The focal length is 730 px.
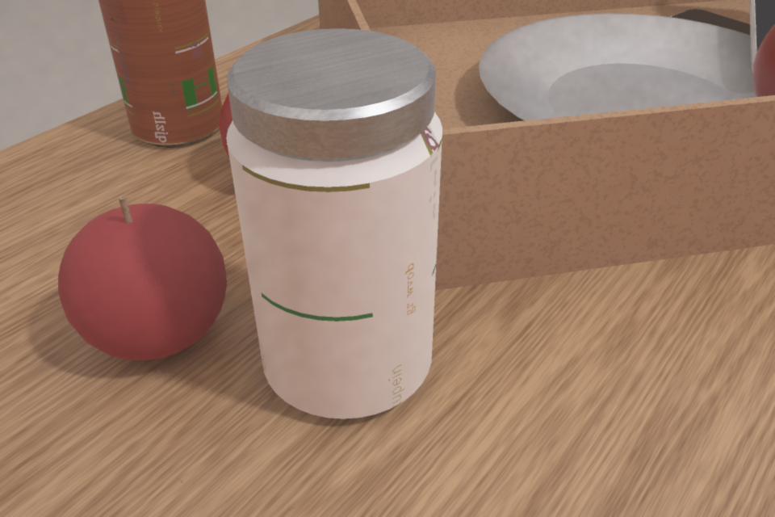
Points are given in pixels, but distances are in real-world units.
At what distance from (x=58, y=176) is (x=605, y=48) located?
35.0 centimetres

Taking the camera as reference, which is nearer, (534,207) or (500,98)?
(534,207)

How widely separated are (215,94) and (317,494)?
0.828 ft

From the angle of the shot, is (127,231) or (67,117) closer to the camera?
(127,231)

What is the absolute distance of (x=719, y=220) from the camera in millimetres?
320

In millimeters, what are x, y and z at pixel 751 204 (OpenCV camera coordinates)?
(159, -23, 318)

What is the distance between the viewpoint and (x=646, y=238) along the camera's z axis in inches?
12.51

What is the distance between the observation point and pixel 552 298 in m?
0.307

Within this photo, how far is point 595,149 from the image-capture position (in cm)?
28.3

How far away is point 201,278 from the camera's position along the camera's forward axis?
0.847 feet

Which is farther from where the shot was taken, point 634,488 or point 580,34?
point 580,34

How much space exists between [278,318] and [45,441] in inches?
3.81

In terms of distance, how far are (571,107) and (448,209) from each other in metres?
0.182

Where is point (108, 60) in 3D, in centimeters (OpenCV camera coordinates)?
(-82.1, -58.3, 213.7)

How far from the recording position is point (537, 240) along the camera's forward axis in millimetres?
306

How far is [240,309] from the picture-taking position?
0.993 ft

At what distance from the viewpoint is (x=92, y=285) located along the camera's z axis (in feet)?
0.806

